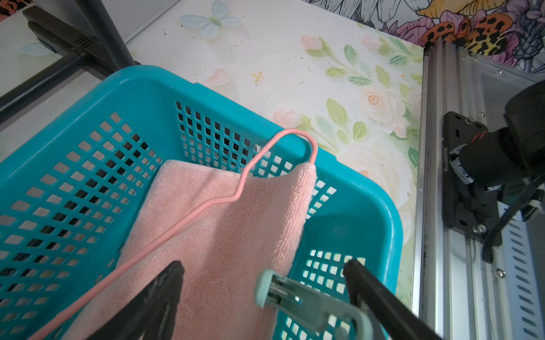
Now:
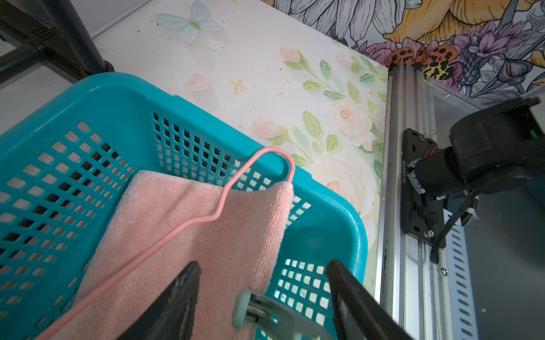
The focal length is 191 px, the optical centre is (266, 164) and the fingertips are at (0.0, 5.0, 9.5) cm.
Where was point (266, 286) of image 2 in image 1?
[288, 268]
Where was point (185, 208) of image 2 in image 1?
[208, 196]
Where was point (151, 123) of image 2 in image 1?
[175, 113]
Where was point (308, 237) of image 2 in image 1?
[334, 225]
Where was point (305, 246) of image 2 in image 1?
[331, 235]
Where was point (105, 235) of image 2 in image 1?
[137, 220]
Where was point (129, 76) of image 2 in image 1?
[152, 67]
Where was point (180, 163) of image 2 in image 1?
[203, 153]
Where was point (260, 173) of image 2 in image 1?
[281, 157]
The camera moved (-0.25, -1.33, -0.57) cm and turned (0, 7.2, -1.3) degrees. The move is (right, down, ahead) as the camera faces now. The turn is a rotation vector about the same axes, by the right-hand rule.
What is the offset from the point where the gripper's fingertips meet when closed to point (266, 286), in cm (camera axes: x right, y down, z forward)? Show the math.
Match in image 1: (288, 268)
Lens distortion: small, but non-square pixels can throw off triangulation
Depth by eye ≈ 11.8 cm
Right of the camera ≈ 0.0 cm
Down from the camera ≈ 7.0 cm
Offset = (right, down, depth) − fingertips = (0.0, 7.0, 11.8) − (0.0, 5.0, 9.5) = (0.0, 2.0, 2.3) cm
Would closing now pinch that exact spot? no
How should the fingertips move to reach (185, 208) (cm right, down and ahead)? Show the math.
Match in image 1: (208, 196)
Lens distortion: small
Corrected for the turn = (208, 196) rotated by (0, -7.2, 1.3) degrees = (180, 196)
Shift in y = 196 − 208 = -12 px
Pixels from centre = 196 − 164 = 32 px
Depth = (focal length × move down − pixels from centre × move ahead) / shift = (191 × (-1.33) − 32 × (-0.57)) / (-12) = (-254.03 − (-18.24)) / (-12) = -235.79 / (-12) = 19.6 cm
Right of the camera ≈ -8.4 cm
Down from the camera ≈ 4.3 cm
Offset = (right, down, depth) − fingertips = (-8.4, 4.3, 19.6) − (0.0, 5.0, 9.5) = (-8.4, -0.7, 10.1) cm
Would closing now pinch that exact spot? no
